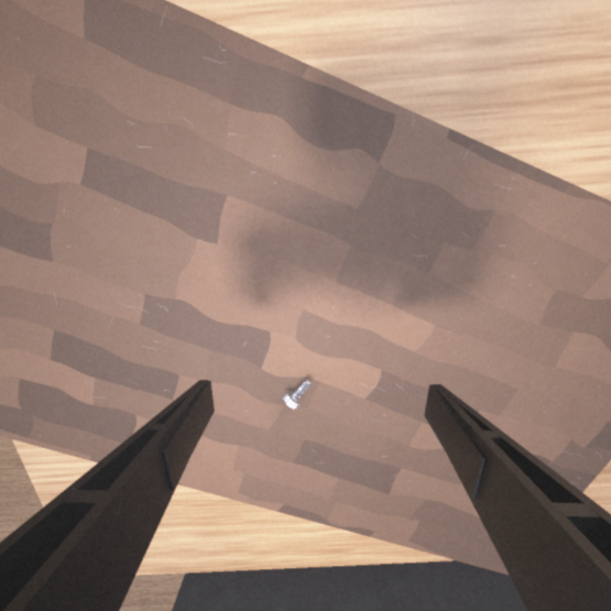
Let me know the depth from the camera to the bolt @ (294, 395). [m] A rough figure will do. 0.21 m
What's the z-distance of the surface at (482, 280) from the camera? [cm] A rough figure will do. 19 cm
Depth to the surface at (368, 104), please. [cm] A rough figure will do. 16 cm
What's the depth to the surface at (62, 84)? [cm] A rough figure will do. 16 cm
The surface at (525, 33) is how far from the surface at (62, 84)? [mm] 275 mm
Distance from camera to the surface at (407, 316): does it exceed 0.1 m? yes
